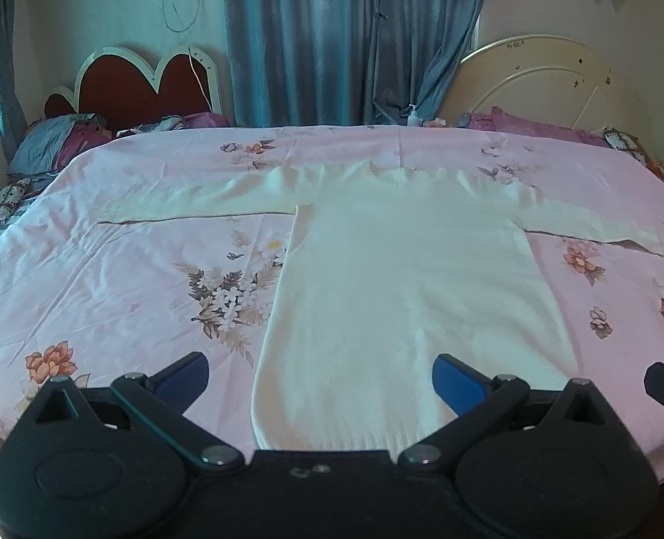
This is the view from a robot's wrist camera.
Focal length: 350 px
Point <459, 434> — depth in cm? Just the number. 6.8
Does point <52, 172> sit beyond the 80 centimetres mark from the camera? Yes
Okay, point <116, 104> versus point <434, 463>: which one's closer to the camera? point <434, 463>
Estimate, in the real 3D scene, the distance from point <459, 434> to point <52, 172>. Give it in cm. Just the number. 213.1
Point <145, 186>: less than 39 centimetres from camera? No
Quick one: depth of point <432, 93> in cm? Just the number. 167.6
